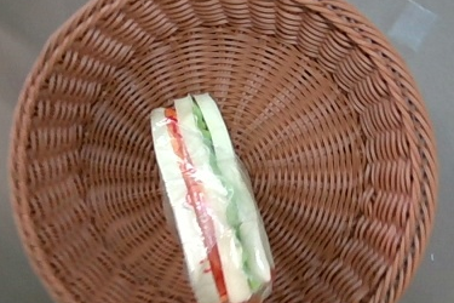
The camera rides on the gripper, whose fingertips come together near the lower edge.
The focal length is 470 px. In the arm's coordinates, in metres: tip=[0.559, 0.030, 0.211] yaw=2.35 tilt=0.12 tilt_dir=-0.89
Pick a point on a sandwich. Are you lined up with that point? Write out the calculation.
Sandwich: pixel (208, 206)
Going straight down, the gripper lands at: (217, 204)
Error right in the image ≈ -0.006 m
Error up in the image ≈ -0.001 m
Image right, in the arm's axes = (cos(yaw), sin(yaw)) = (cos(2.35), sin(2.35)) = (-0.703, 0.711)
Image up, in the arm's axes = (-sin(yaw), cos(yaw)) = (-0.711, -0.703)
Move = error right × image right + error up × image up = -0.006 × (-0.703, 0.711) + (-0.001) × (-0.711, -0.703) = (0.005, -0.004) m
Target = tip + move = (0.559, 0.030) + (0.005, -0.004) = (0.564, 0.026) m
Distance to move = √(0.005² + (-0.004)²) = 0.006 m
Lined up (within 0.02 m)? 0.006 < 0.02, so yes
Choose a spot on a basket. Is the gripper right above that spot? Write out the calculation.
Basket: pixel (333, 103)
Going straight down, the gripper lands at: (217, 204)
Error right in the image ≈ 0.075 m
Error up in the image ≈ 0.054 m
Image right, in the arm's axes = (cos(yaw), sin(yaw)) = (cos(2.35), sin(2.35)) = (-0.703, 0.711)
Image up, in the arm's axes = (-sin(yaw), cos(yaw)) = (-0.711, -0.703)
Move = error right × image right + error up × image up = 0.075 × (-0.703, 0.711) + 0.054 × (-0.711, -0.703) = (-0.091, 0.015) m
Target = tip + move = (0.559, 0.030) + (-0.091, 0.015) = (0.468, 0.045) m
Distance to move = √((-0.091)² + 0.015²) = 0.092 m
Lined up (within 0.02 m)? 0.092 ≥ 0.02, so no
